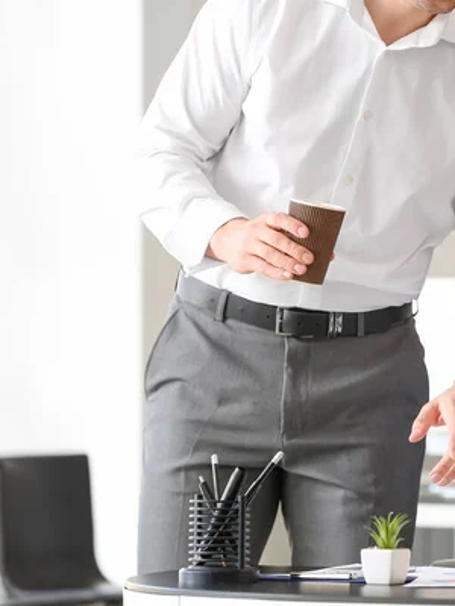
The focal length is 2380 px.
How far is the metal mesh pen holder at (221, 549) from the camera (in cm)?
324.4
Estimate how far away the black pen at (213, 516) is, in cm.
328.9
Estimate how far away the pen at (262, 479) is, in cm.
330.7
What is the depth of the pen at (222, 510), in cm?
325.9
